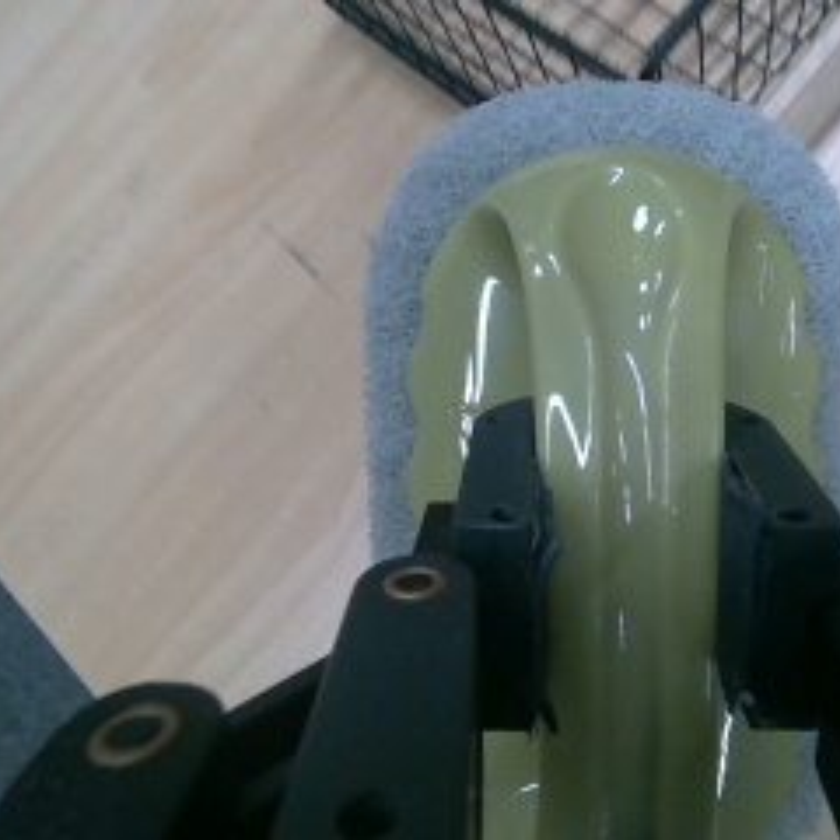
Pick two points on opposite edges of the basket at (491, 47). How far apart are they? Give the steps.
Physical size ≈ 13.3 cm
Edge pixels: (390, 52), (799, 52)
Apparent size = 799 - 390 = 409 px
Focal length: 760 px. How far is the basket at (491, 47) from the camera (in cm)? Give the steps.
Distance from the camera = focal length · physical size / apparent size = 760 · 13.3 / 409 = 24.7 cm
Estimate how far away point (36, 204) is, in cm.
28.2
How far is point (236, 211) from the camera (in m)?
0.265
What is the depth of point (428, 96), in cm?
25.7
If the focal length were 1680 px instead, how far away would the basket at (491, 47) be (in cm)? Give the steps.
Distance from the camera = focal length · physical size / apparent size = 1680 · 13.3 / 409 = 54.6 cm
